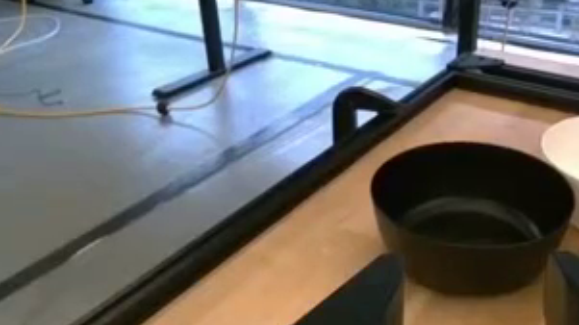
Question: Depth comparison between the black bowl at (472,216) and the point at (337,102): which is farther?
Answer: the point at (337,102)

Question: How far is the point at (385,152) from me, looking through this camera (feet)?
Answer: approximately 2.1 ft

Question: Compare the depth of the point at (360,54) and the point at (116,22). Which is farther?
Answer: the point at (116,22)

